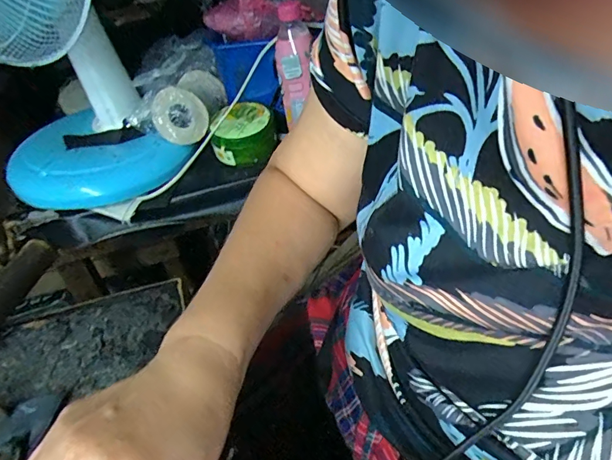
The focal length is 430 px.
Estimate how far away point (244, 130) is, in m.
0.647
